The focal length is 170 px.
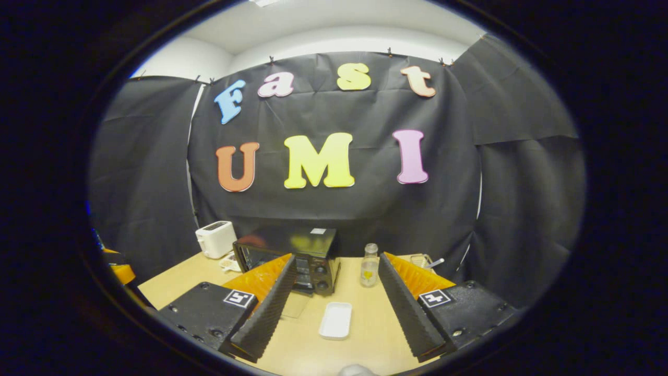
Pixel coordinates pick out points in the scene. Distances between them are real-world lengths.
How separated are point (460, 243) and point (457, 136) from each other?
27.77 inches

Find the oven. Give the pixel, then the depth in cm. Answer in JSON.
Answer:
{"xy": [313, 248], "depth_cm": 45.6}

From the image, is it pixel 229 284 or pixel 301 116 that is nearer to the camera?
pixel 229 284

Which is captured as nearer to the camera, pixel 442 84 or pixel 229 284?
pixel 229 284

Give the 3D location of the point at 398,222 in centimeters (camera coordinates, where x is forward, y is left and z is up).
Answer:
(78.4, -31.6, -17.0)

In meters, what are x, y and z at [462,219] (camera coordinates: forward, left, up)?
(0.734, -0.714, -0.171)

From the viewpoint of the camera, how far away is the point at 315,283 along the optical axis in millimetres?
430

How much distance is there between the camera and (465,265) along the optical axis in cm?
72.5

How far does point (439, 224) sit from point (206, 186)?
1424mm

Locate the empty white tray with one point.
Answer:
(336, 319)

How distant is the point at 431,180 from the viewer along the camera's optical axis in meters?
0.74

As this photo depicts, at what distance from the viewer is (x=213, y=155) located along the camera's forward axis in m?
0.84

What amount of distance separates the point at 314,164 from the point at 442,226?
780 mm

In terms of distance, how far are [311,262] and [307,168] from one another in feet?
1.79

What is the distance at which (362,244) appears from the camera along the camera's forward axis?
81.2 cm

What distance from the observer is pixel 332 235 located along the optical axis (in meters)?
0.55

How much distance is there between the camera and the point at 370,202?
0.80m

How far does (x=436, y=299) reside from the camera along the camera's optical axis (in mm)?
57

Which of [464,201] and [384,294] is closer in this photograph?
[384,294]
